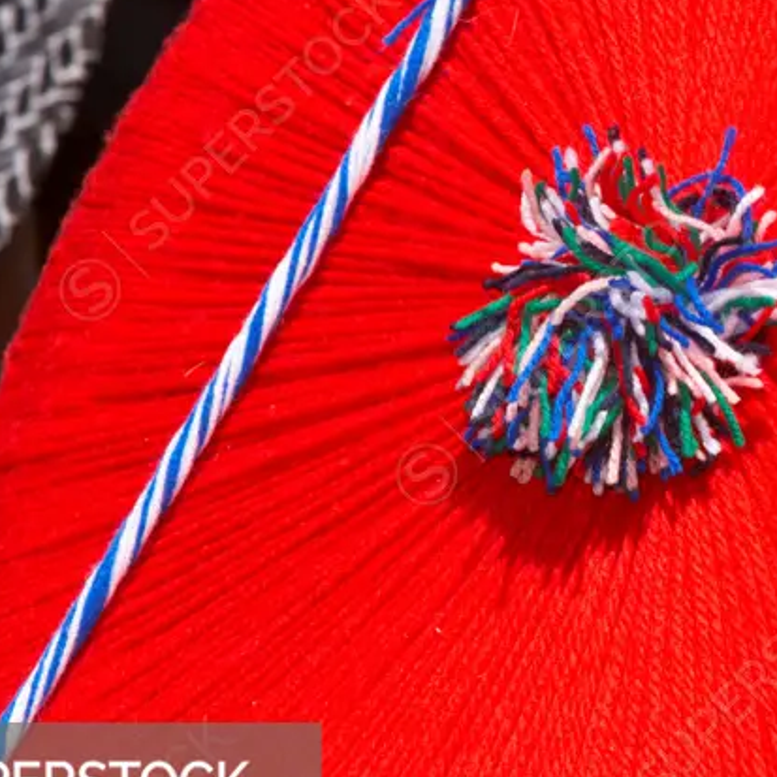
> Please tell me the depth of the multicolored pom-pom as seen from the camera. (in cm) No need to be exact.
55 centimeters.
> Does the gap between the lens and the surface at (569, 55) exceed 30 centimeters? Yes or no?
Yes.
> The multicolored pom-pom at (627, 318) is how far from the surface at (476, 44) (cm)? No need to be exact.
8 centimeters.
